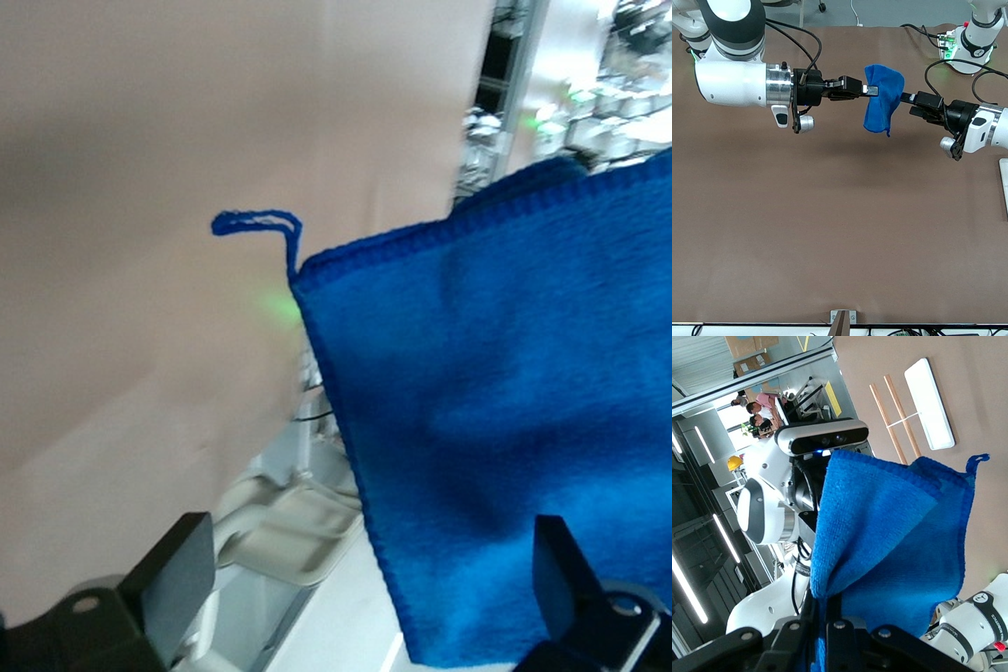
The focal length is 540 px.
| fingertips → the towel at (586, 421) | 3.1 inches |
